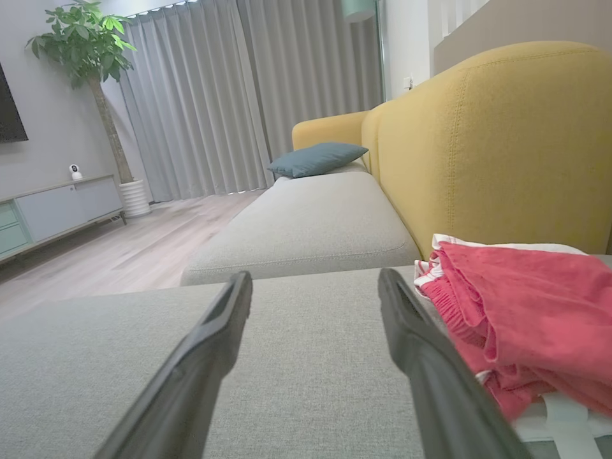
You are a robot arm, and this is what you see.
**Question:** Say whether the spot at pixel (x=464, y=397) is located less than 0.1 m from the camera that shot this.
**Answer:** Yep.

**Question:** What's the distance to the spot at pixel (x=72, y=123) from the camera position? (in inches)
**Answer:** 117.1 in.

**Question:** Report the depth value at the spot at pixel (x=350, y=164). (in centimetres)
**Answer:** 198.5 cm.

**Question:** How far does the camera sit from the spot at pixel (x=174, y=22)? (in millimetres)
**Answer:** 3564 mm.

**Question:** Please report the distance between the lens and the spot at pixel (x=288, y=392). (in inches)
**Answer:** 10.0 in.

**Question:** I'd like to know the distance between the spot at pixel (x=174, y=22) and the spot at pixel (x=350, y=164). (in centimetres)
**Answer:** 297.1 cm.

